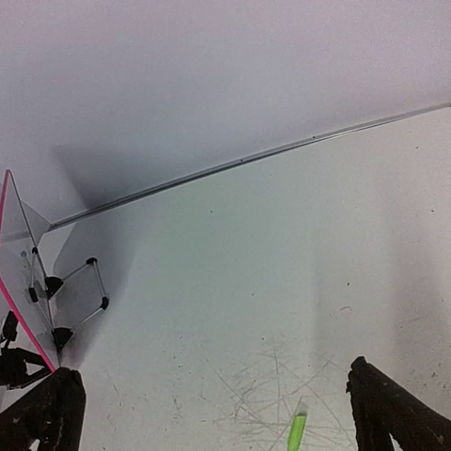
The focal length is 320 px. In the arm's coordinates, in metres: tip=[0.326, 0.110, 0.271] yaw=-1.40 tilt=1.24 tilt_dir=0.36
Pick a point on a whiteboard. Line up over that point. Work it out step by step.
Whiteboard: pixel (368, 243)
Where the gripper would land: (345, 429)
Offset right in the picture ≈ 0.078 m
Offset up in the picture ≈ 0.215 m
Picture right, in the arm's axes = (cos(yaw), sin(yaw)) = (cos(-1.40), sin(-1.40)) = (0.170, -0.985)
Picture up, in the arm's axes = (-sin(yaw), cos(yaw)) = (0.985, 0.170)
Move = offset right · picture right + offset up · picture up = 0.078 · (0.170, -0.985) + 0.215 · (0.985, 0.170) = (0.225, -0.040) m
New position = tip + move = (0.326, 0.110) + (0.225, -0.040) = (0.551, 0.070) m
Length of the move = √(0.225² + (-0.040)²) = 0.229 m
Lined up before moving (within 0.02 m)? 0.229 ≥ 0.02, so no
